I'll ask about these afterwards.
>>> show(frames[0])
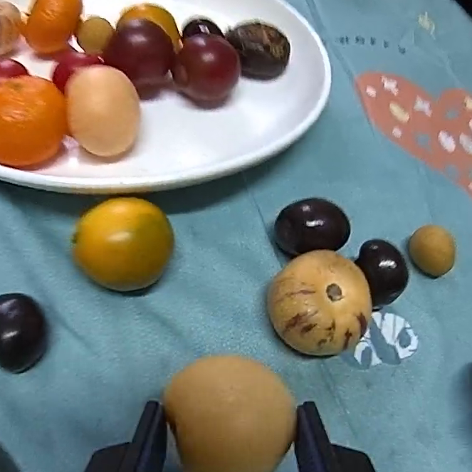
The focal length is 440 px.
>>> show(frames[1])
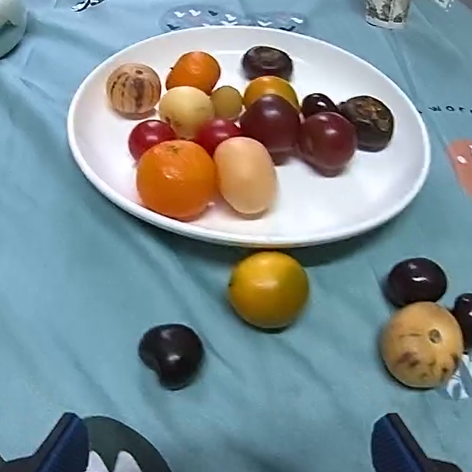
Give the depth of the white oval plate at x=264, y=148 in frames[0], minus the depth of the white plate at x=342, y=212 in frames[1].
-8 centimeters.
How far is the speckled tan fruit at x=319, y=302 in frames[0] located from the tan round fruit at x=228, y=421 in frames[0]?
Approximately 8 centimeters.
